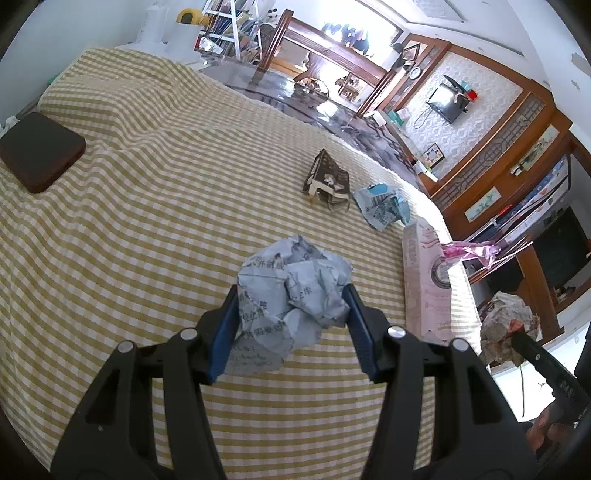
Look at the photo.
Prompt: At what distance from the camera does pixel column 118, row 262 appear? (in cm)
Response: 12.1 centimeters

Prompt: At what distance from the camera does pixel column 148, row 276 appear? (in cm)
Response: 12.9 centimeters

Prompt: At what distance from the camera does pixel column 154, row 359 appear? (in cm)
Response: 6.1 centimeters

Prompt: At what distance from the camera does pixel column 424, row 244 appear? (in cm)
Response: 25.1 centimeters

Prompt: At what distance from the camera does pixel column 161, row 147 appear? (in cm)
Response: 19.0 centimeters

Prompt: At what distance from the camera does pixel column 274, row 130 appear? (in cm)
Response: 31.6 centimeters

